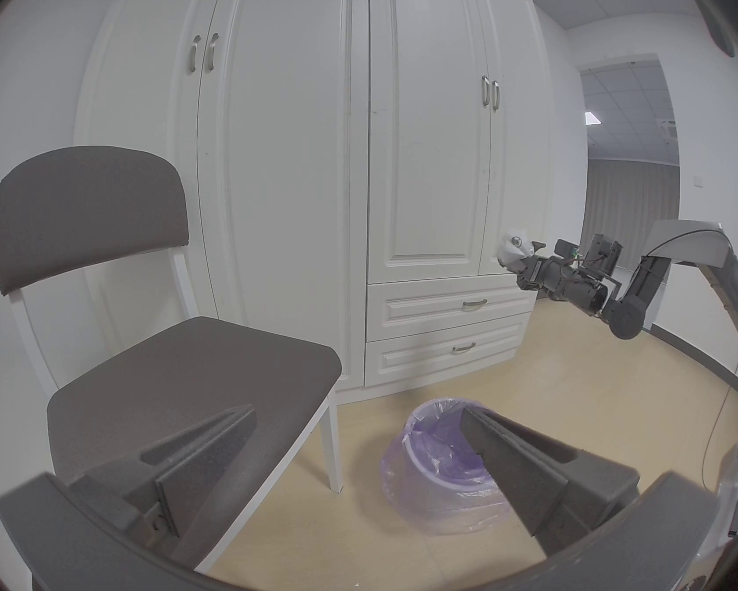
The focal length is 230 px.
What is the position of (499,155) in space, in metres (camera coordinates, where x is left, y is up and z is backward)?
(-0.423, 0.450, -0.605)

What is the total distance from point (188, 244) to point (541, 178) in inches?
45.09

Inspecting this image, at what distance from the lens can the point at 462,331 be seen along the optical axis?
2.629ft

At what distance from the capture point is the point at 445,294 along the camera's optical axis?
28.11 inches

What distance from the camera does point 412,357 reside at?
0.766 meters

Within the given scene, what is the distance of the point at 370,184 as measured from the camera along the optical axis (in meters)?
0.525

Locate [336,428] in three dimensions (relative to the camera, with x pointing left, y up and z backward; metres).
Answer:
(0.059, -0.250, -0.386)

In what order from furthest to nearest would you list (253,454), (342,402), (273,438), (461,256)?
(342,402) → (461,256) → (273,438) → (253,454)

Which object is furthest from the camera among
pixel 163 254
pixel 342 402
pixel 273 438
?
pixel 342 402

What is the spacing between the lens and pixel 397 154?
20.41 inches

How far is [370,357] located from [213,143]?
0.719 meters

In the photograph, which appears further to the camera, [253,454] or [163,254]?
[163,254]

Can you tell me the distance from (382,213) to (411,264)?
0.166 metres

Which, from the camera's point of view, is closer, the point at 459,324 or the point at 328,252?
the point at 328,252

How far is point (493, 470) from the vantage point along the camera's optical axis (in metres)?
0.064

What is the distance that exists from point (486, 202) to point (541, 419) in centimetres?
78.8

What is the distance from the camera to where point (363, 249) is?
1.899 feet

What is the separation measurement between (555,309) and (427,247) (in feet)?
5.611

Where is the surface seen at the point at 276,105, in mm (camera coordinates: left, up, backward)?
(200, 424, -393)

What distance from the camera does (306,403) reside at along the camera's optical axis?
239 millimetres

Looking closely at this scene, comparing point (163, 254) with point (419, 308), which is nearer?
point (163, 254)

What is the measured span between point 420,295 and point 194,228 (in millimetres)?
630

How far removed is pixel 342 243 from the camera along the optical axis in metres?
0.557
